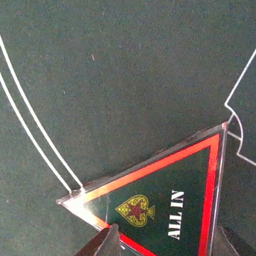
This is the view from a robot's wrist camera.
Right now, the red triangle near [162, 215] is 1.0 cm from the gripper tips.
